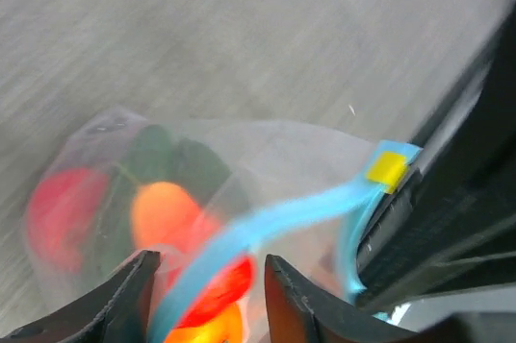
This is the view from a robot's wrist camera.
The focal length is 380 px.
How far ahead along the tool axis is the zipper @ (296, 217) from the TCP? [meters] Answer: Around 0.009 meters to go.
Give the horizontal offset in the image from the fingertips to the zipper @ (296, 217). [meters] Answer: It's 0.032 meters to the right.
